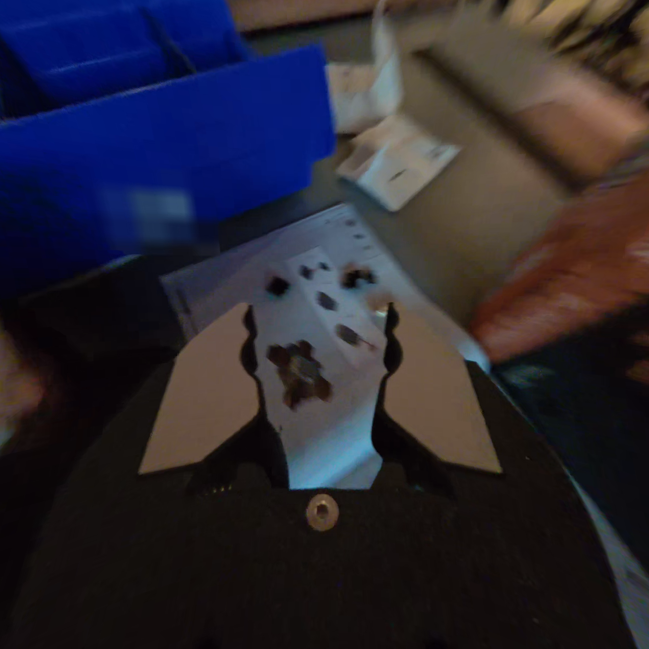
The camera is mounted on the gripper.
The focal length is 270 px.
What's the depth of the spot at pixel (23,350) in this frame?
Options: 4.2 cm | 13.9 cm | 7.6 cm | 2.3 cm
13.9 cm

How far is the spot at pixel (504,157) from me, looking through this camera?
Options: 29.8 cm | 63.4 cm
29.8 cm

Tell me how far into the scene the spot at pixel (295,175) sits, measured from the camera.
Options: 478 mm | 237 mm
237 mm

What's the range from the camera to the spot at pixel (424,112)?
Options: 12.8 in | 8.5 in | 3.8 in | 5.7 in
12.8 in

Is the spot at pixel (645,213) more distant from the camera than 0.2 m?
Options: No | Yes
No

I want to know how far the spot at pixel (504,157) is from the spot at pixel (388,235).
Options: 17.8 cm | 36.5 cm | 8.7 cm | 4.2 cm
17.8 cm

